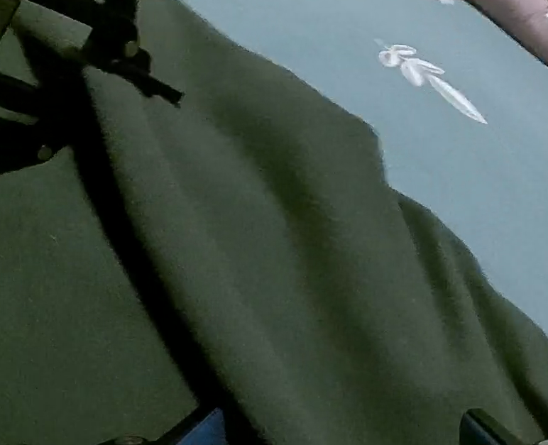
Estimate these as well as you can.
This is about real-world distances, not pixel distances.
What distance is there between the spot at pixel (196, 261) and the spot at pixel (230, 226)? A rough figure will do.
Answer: 1 in.
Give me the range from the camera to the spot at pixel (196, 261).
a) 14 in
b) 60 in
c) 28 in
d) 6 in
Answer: d
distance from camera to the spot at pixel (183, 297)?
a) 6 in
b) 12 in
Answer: a
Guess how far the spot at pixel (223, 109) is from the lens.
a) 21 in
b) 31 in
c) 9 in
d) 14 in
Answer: c
